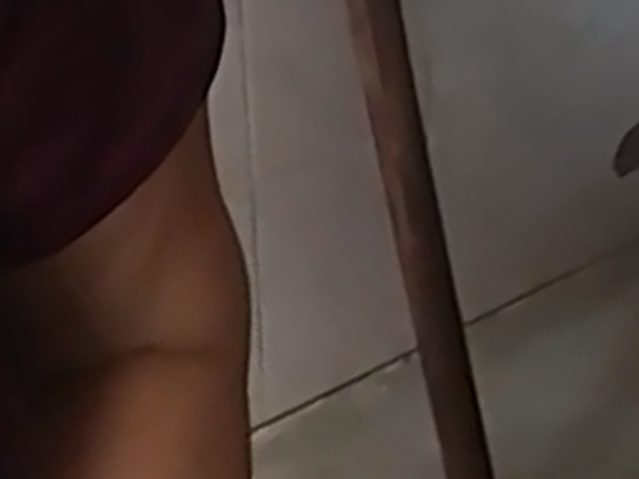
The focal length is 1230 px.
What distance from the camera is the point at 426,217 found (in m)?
1.058

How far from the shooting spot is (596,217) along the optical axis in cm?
149.7

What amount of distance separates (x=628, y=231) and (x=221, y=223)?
1200 mm

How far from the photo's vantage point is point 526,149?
1.421 metres

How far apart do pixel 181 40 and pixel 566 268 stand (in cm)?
122.6

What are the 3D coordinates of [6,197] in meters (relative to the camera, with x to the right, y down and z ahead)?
(-0.062, -0.008, 0.239)

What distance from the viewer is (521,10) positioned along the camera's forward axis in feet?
4.189

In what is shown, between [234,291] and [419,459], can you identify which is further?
[419,459]

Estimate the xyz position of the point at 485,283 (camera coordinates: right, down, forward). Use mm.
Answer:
(185, 49, 1425)

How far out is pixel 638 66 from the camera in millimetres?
1458

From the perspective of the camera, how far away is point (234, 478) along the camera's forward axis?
34.6cm

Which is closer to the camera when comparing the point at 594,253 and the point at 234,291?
the point at 234,291

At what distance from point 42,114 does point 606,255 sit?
4.303 ft

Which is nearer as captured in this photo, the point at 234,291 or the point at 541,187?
the point at 234,291

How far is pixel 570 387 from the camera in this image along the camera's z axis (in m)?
1.352

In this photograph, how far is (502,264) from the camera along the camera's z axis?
4.691 feet

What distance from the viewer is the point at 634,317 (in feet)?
4.666

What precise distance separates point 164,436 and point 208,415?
0.021 metres

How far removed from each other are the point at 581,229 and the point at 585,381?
8.35 inches

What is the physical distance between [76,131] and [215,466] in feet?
0.411

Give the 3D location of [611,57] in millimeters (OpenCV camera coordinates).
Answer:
(336, -212, 1458)
